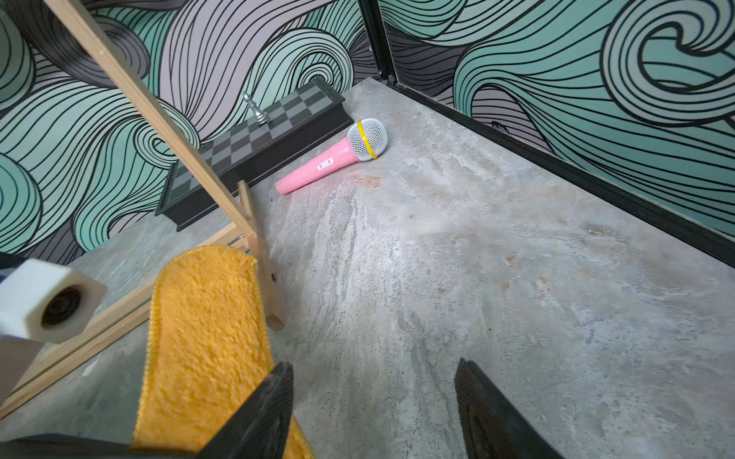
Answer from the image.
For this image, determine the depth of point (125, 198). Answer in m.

0.539

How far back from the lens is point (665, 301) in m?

0.174

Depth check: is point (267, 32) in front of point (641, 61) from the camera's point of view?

No.

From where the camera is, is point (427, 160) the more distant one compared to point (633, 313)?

Yes.

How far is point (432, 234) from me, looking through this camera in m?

0.267

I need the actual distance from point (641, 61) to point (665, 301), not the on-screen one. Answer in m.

0.173

